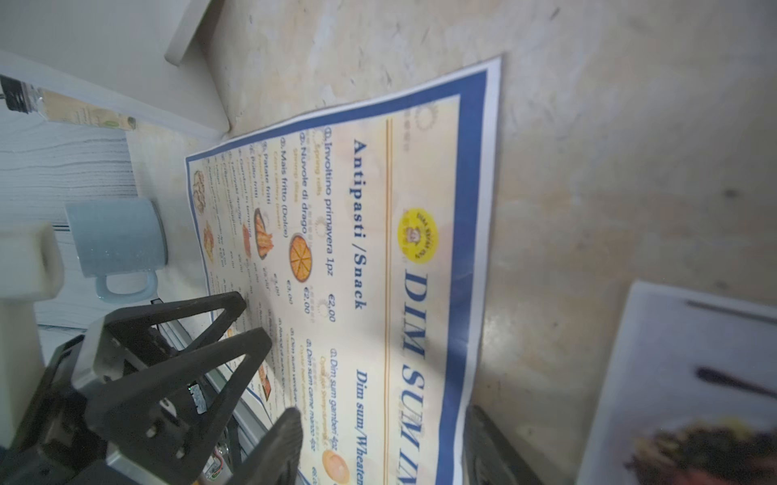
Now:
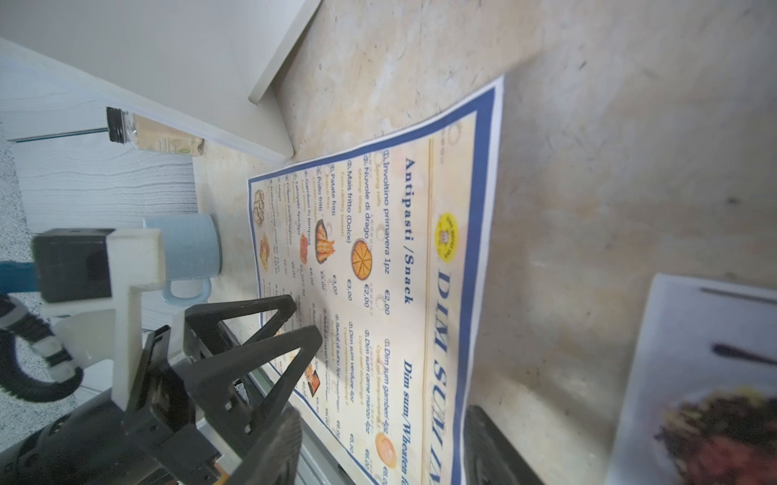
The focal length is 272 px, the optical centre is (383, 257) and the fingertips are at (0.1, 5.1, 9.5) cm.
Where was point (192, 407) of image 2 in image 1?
[101, 439]
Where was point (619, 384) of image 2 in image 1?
[589, 405]
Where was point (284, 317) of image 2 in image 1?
[232, 317]
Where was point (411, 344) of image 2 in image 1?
[365, 352]
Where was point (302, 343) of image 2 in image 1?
[246, 350]
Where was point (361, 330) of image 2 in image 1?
[303, 338]
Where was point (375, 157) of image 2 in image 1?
[314, 135]
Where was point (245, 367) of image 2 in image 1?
[171, 385]
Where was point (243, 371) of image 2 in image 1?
[170, 390]
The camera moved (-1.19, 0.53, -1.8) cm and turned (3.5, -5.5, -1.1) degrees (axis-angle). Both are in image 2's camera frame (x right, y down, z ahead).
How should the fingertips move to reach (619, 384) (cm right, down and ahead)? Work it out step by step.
Match in image 1: (589, 405)
Lens distortion: small
Without the rotation = (589, 405) rotated by (-3.5, 5.5, 1.1) degrees = (639, 446)
Parallax in y = 446 - 384 = 62 px
Pixels from centre = 446 - 257 = 189 px
Depth = (focal length * move down - pixels from centre * move ahead) / parallax = (272 * 0.53 - 189 * (-1.8)) / 62 = (144.16 - (-340.2)) / 62 = 484.36 / 62 = 7.8 cm
Right of the camera: about 6.8 cm
Down from the camera: about 3.4 cm
From the fingertips = (right, down, depth) - fingertips = (6.8, 3.4, 7.8) - (0.1, 5.1, 9.5) = (6.7, -1.7, -1.7) cm
Between the fingers? no
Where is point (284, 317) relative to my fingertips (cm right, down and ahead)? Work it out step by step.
Match in image 1: (232, 317)
Lens distortion: small
Without the rotation = (232, 317) rotated by (-3.5, 5.5, 1.1) degrees = (261, 329)
Parallax in x = 261 - 284 = -23 px
Pixels from centre = 261 - 383 = -122 px
Depth = (focal length * move right - pixels from centre * move ahead) / parallax = (272 * (-1.19) - (-122) * (-1.8)) / (-23) = (-323.68 - 219.6) / (-23) = -543.28 / (-23) = 23.6 cm
Right of the camera: about -8.7 cm
Down from the camera: about 4.9 cm
From the fingertips = (right, down, depth) - fingertips = (-8.7, 4.9, 23.6) - (0.1, 5.1, 9.5) = (-8.8, -0.2, 14.1) cm
Between the fingers? no
